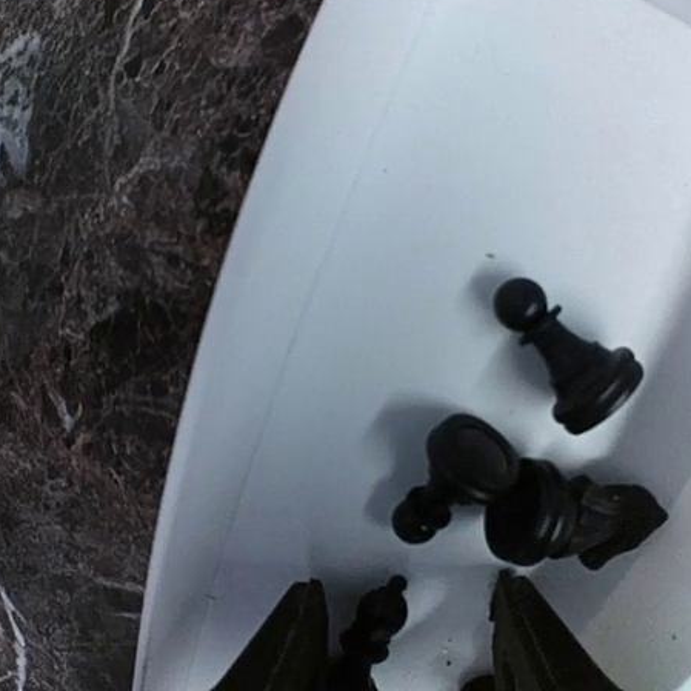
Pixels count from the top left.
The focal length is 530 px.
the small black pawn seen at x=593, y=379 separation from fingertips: 57 millimeters.
